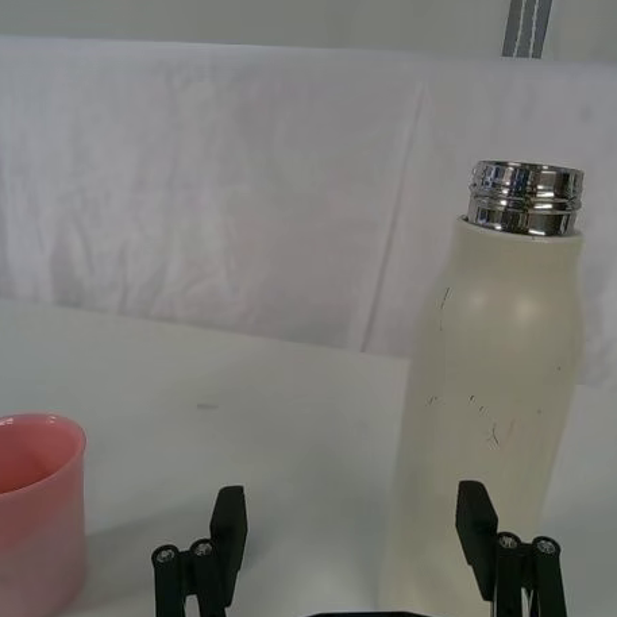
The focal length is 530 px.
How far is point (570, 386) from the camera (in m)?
0.208
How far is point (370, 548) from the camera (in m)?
0.319
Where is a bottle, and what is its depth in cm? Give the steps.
Position in the image: (498, 339)
Opposite edges: (410, 374), (567, 408)
Size in pixels = √((567 − 410)² + (408 − 374)²) = 161 px
Real size ≈ 6.3 cm
Distance = focal length × real size / size in pixels = 530 × 6.3 / 161 = 20.7 cm
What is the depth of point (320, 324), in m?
0.664
